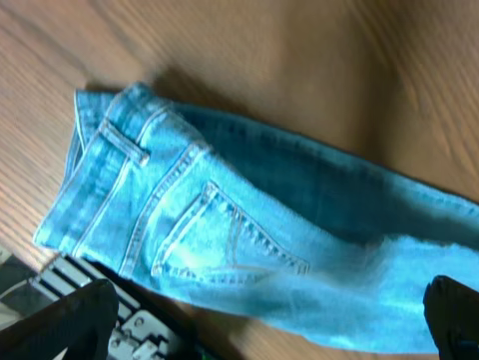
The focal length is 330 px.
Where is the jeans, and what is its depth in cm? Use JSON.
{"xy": [155, 196], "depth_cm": 29.3}
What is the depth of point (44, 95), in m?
0.327
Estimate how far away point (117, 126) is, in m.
0.278
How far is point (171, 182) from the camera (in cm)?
28.8
